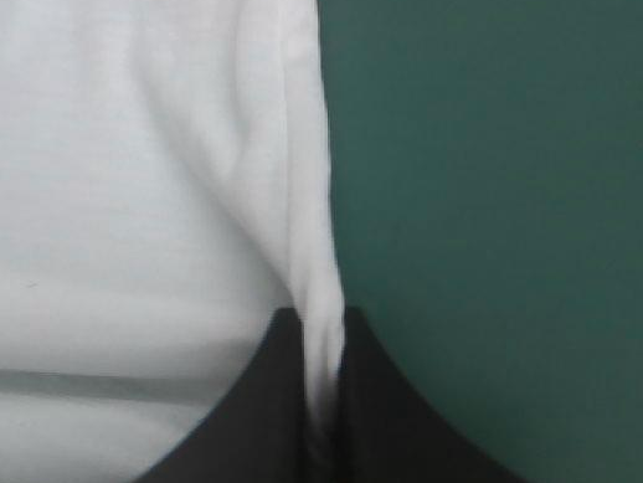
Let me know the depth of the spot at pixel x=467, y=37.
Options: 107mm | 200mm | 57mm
200mm
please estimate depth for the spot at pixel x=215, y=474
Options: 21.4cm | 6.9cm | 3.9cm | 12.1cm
6.9cm
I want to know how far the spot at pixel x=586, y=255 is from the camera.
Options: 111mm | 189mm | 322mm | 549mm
189mm
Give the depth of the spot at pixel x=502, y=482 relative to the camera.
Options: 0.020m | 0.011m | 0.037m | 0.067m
0.067m
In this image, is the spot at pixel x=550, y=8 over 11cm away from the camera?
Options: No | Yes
Yes
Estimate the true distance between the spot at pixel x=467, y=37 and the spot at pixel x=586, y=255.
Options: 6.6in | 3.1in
3.1in
